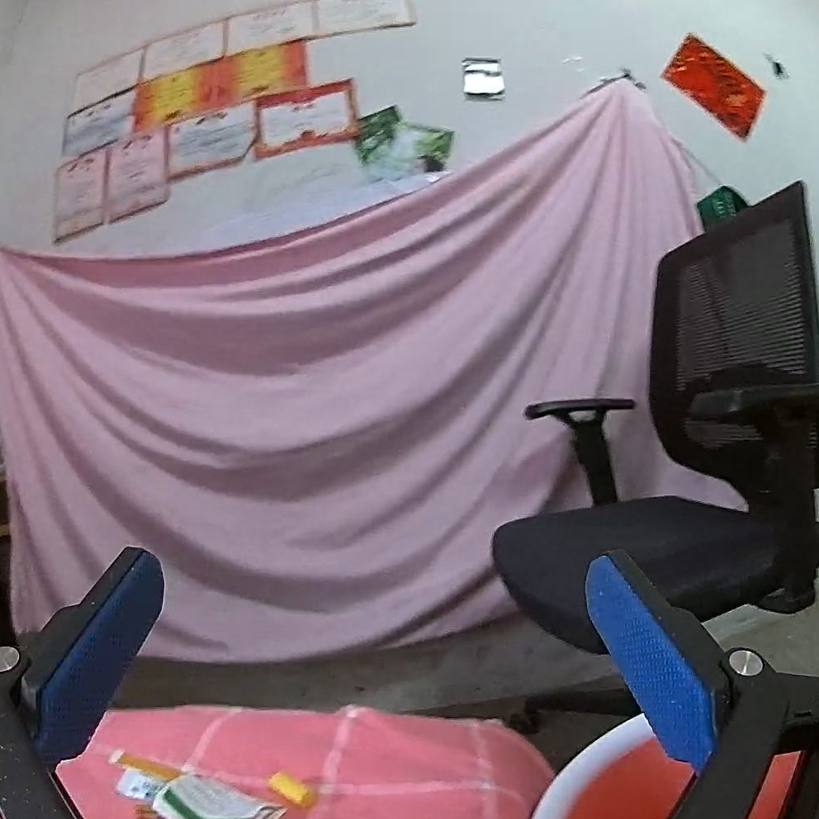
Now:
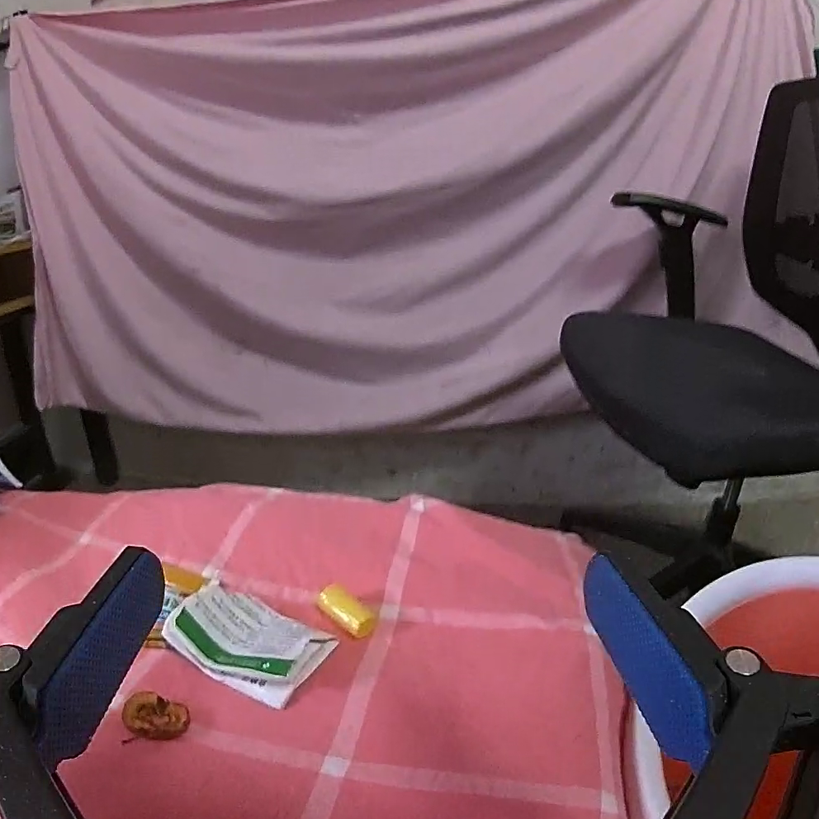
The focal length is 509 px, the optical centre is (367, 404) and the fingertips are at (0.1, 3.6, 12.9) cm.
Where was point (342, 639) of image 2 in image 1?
[288, 807]
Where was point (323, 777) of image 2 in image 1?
out of view
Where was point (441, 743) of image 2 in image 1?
out of view
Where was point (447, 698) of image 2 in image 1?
out of view
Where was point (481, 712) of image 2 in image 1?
out of view
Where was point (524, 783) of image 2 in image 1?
out of view
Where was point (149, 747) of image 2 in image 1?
out of view
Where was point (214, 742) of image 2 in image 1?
out of view
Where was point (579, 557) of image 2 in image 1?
[491, 737]
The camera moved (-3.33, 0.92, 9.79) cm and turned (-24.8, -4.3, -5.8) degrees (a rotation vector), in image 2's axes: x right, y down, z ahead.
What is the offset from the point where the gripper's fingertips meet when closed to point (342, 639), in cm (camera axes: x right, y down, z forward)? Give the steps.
In image 1: (288, 807)
Lens distortion: too large to triangulate
Depth ~ 22.4 cm
Right of the camera ~ -1.2 cm
Down from the camera ~ 11.2 cm
Offset = (right, down, depth) - fingertips = (-1.2, 11.2, 22.4) - (0.1, 3.6, 12.9) = (-1.3, 7.6, 9.5) cm
Is that point where the fingertips would close? no
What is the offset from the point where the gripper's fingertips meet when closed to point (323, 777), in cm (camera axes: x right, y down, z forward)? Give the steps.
In image 1: out of view, so can't triangulate
Depth ~ 14.5 cm
Right of the camera ~ -1.6 cm
Down from the camera ~ 13.3 cm
Offset = (right, down, depth) - fingertips = (-1.6, 13.3, 14.5) - (0.1, 3.6, 12.9) = (-1.7, 9.7, 1.6) cm
Is that point where the fingertips would close? no
